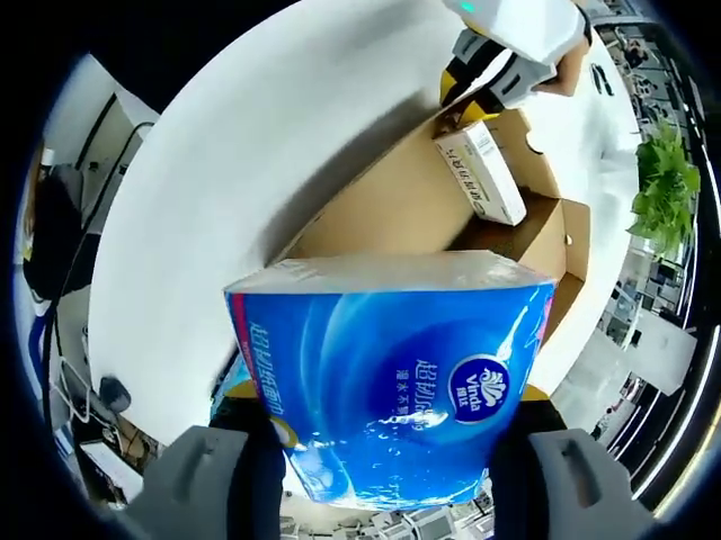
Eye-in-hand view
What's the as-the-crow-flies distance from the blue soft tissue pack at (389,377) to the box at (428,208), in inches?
Around 9.0 inches.
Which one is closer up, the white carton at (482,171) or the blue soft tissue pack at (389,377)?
Looks like the blue soft tissue pack.
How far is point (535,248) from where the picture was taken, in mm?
It's roughly 217 millimeters from the lens.
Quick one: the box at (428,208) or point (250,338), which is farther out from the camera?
The box at (428,208) is further.
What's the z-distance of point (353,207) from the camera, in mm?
Approximately 230 millimeters.
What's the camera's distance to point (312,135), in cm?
Depth: 19.7 centimeters.
